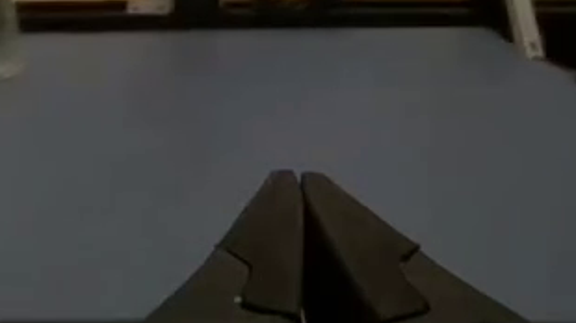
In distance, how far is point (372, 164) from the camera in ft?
1.492

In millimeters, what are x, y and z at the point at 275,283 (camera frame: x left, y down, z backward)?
(1, 13, -68)

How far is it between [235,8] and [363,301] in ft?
2.276

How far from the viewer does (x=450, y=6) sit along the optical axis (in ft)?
2.547

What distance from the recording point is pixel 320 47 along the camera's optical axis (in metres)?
0.670

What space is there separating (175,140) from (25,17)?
0.341 m

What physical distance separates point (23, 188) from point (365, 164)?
0.799 feet

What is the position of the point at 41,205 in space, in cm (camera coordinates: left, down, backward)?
(16.1, 2.8, -38.8)

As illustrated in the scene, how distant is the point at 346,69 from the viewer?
0.617 metres

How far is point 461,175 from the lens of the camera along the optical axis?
44.8 centimetres

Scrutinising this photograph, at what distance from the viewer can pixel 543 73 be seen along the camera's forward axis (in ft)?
2.074

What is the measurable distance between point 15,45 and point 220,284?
1.890ft

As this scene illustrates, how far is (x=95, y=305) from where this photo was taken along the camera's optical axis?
314 mm

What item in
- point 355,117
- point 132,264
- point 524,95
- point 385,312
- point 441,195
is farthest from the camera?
point 524,95

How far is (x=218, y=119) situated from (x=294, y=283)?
1.461 ft

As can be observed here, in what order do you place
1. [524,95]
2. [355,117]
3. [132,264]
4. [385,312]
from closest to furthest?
[385,312], [132,264], [355,117], [524,95]

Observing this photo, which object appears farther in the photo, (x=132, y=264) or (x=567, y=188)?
(x=567, y=188)

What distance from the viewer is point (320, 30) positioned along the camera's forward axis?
28.43 inches

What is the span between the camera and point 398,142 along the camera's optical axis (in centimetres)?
48.6

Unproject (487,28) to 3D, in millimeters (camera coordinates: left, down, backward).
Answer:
(-249, -167, -755)

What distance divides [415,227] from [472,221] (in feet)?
0.128

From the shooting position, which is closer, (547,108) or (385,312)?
(385,312)

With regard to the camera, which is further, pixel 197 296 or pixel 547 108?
pixel 547 108
